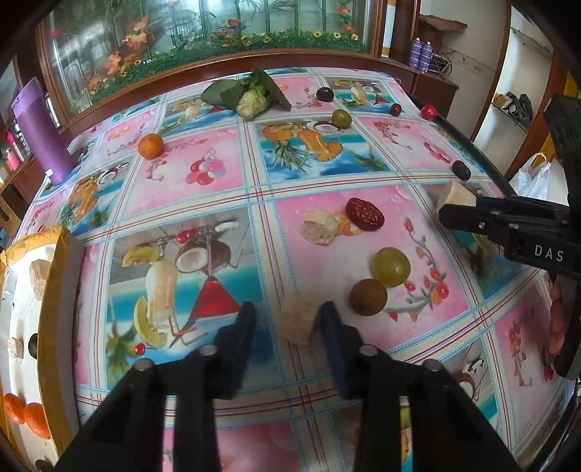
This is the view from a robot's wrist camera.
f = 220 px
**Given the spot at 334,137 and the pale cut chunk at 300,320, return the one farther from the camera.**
the spot at 334,137

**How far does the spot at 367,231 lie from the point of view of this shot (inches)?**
6.2in

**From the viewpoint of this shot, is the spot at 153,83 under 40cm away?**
no

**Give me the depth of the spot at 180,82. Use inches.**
29.7in

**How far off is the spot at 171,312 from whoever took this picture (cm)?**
12.4cm

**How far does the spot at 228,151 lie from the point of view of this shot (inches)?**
8.3in

